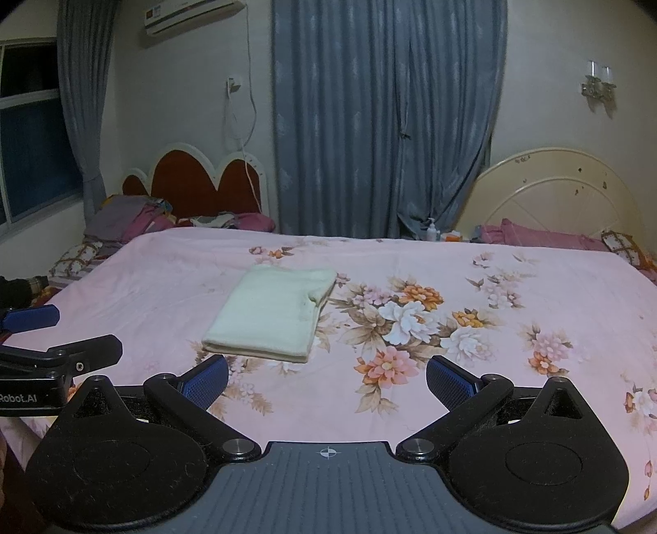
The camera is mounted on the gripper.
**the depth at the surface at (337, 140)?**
1744 mm

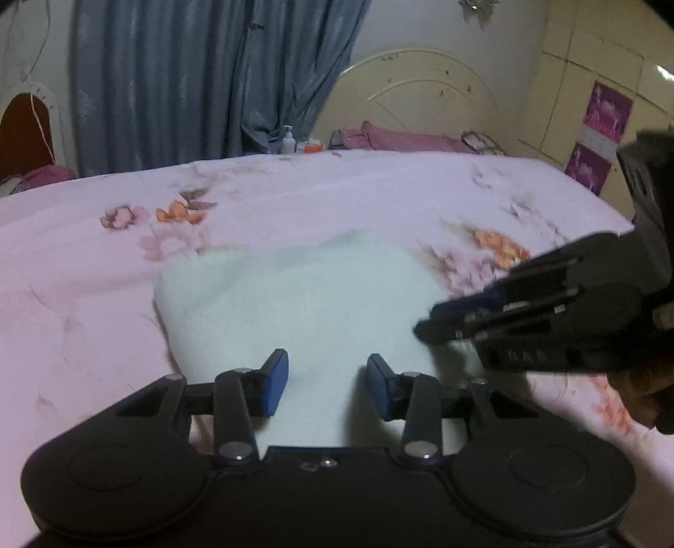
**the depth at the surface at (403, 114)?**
1686 mm

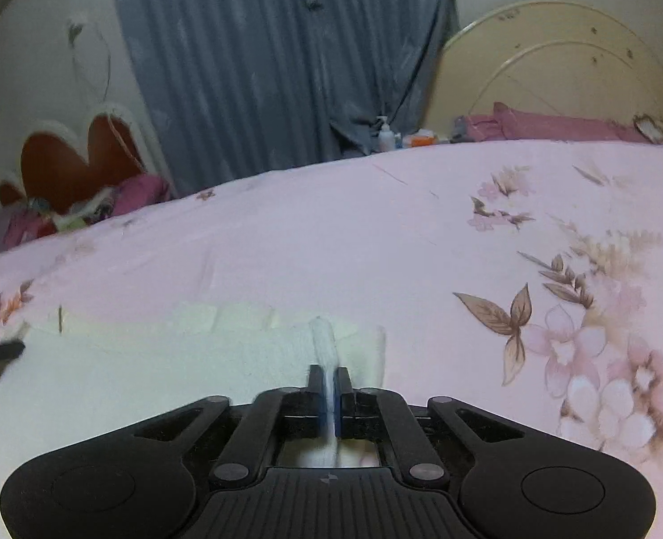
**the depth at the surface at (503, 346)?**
157 mm

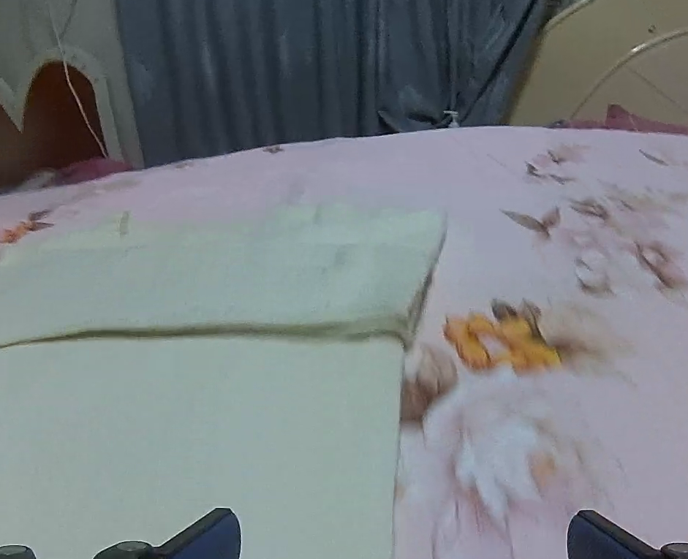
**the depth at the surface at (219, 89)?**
1610 mm

